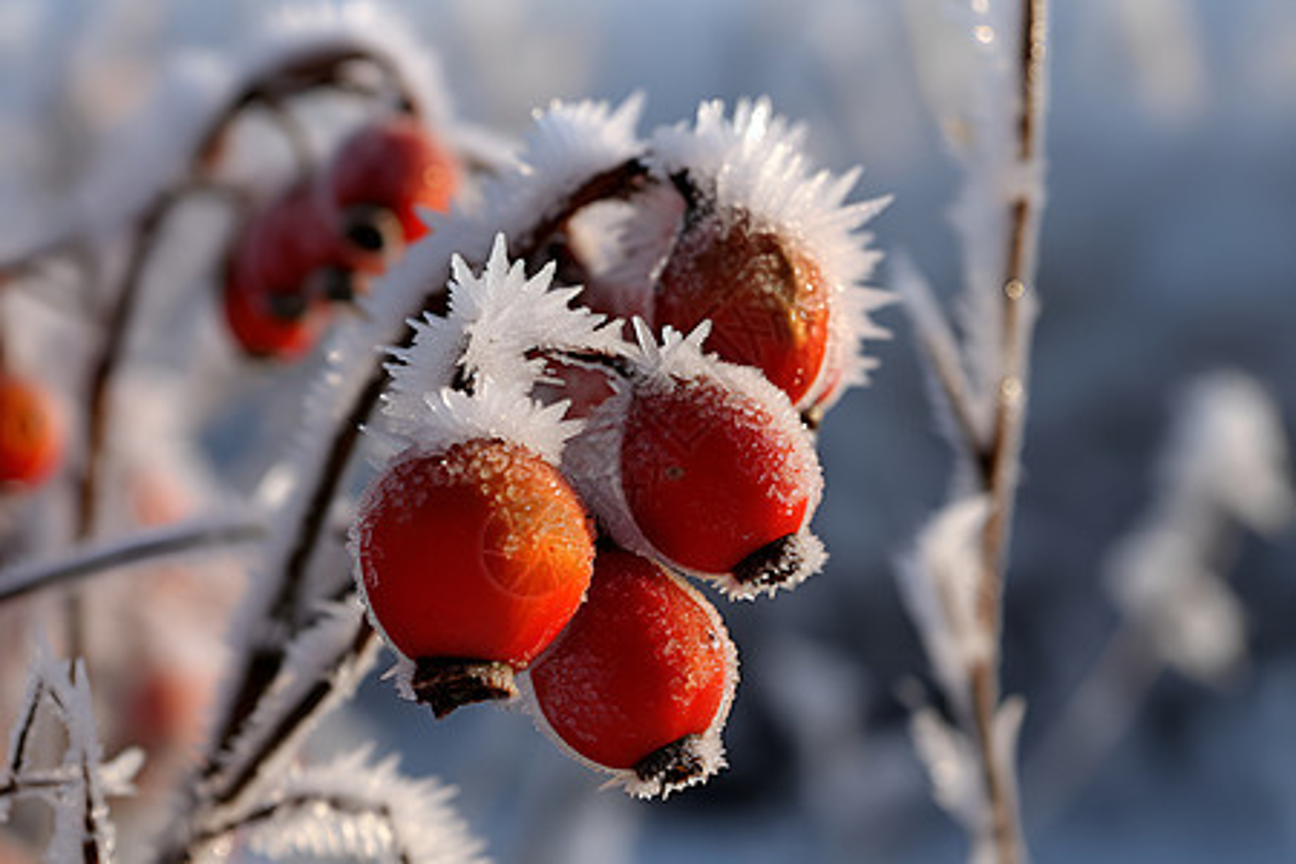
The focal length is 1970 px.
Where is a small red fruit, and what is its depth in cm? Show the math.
Pixel: (470, 565)
Edge pixels: (450, 709), (485, 442)
Span in pixels = √((485 - 450)² + (709 - 442)²) = 269 px
True span ≈ 1.5 cm
Distance = focal length × true span / span in pixels = 1970 × 1.5 / 269 = 11.0 cm
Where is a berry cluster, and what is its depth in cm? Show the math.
Pixel: (617, 433)
Edge pixels: (525, 698), (744, 105)
Span in pixels = √((744 - 525)² + (698 - 105)²) = 632 px
True span ≈ 3.7 cm
Distance = focal length × true span / span in pixels = 1970 × 3.7 / 632 = 11.5 cm
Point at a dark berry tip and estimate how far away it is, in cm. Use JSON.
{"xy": [462, 684], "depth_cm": 10.9}
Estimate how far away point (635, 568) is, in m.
0.117
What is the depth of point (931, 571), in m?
0.161
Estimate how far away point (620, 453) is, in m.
0.115
